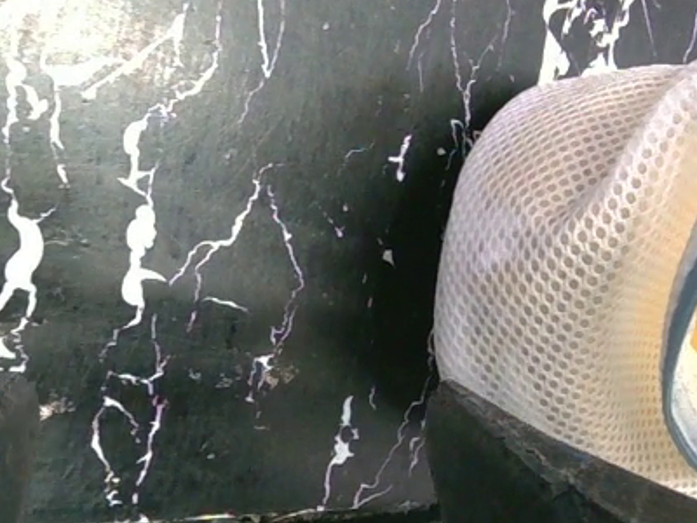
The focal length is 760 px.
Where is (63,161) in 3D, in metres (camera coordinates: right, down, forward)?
(-0.075, -0.026, 0.191)

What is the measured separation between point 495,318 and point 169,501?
117mm

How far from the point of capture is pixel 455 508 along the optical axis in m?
0.132

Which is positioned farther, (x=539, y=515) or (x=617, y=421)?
(x=617, y=421)

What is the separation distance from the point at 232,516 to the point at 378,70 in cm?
15.7

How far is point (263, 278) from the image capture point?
0.240 metres

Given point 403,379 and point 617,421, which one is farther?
point 403,379

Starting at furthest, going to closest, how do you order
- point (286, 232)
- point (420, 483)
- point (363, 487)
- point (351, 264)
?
point (420, 483)
point (363, 487)
point (351, 264)
point (286, 232)

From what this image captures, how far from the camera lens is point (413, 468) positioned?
0.306 m

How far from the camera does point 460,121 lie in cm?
28.7

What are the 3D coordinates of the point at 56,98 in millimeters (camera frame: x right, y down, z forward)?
(-75, -42, 187)

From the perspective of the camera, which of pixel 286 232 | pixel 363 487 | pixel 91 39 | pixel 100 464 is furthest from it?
pixel 363 487

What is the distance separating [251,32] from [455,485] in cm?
14.7

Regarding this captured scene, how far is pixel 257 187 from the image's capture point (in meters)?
0.232

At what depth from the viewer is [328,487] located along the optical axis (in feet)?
0.908

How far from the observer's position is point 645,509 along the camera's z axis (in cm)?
8.7

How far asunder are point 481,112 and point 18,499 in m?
0.219

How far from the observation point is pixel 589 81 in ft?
0.835

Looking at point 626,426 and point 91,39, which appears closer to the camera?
point 91,39

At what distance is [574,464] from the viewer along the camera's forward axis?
0.339ft

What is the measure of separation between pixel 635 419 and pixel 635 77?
0.100m

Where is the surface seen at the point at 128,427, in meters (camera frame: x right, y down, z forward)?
(-0.066, 0.050, 0.217)

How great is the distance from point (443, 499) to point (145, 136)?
4.94 inches
